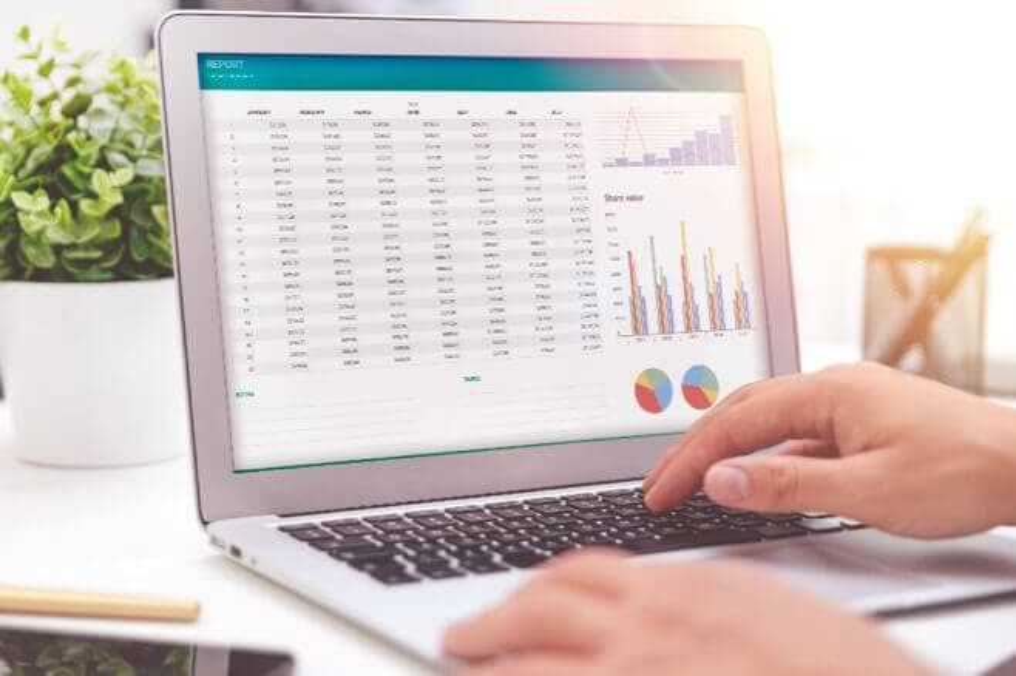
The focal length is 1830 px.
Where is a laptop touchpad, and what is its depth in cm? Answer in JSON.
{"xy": [834, 571], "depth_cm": 78.5}
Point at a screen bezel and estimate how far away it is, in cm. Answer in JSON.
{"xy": [425, 40], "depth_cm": 94.2}
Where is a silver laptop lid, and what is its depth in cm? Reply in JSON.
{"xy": [465, 250], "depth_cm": 94.3}
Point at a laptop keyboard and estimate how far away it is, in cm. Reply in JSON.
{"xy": [538, 534], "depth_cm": 82.7}
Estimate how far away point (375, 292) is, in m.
0.922
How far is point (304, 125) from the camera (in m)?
0.915
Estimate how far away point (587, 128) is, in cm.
97.6
